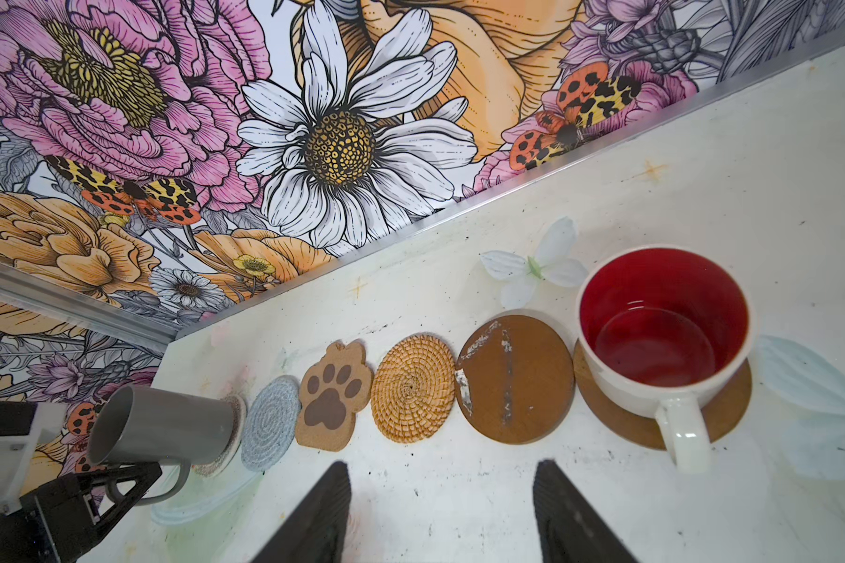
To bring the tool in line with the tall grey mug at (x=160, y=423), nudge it left.
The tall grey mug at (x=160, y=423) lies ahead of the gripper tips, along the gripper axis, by twenty-one centimetres.
